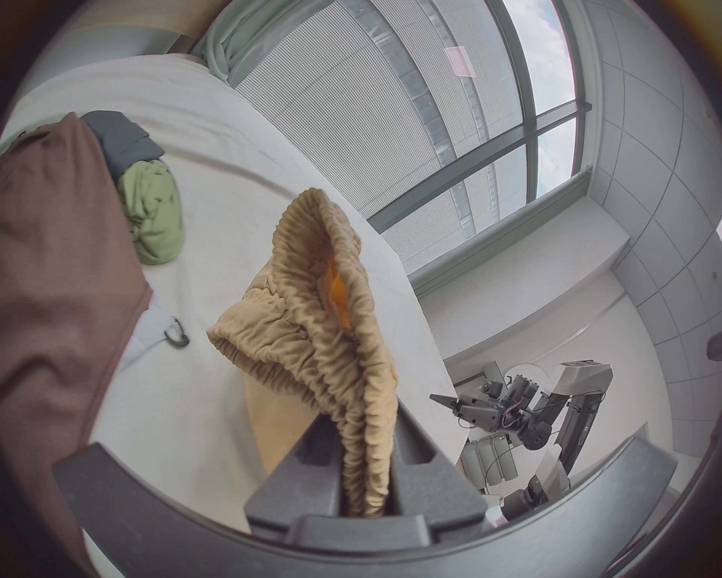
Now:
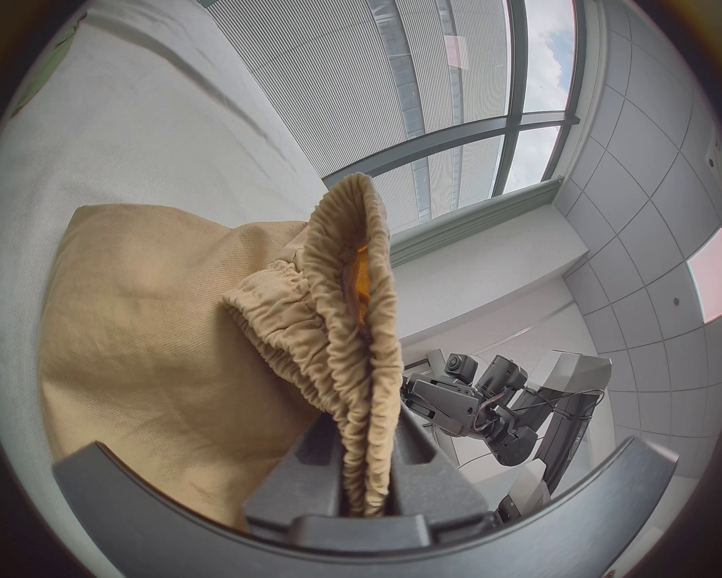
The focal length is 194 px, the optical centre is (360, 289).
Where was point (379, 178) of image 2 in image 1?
[420, 209]
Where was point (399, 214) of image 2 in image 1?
[445, 236]
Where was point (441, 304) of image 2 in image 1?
[493, 316]
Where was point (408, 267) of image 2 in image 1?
[458, 283]
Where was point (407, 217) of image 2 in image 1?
[450, 237]
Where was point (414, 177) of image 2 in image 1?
[453, 198]
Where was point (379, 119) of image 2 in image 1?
[410, 158]
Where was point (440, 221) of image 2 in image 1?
[482, 235]
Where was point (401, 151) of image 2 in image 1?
[435, 181]
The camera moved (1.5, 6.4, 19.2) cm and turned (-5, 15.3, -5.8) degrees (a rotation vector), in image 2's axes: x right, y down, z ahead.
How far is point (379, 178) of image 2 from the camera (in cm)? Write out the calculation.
Same point in image 1: (420, 209)
Lens distortion: too large to triangulate
Depth by eye ≈ 127.5 cm
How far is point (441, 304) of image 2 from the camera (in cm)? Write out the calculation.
Same point in image 1: (493, 316)
Lens distortion: too large to triangulate
Depth by eye ≈ 187.5 cm
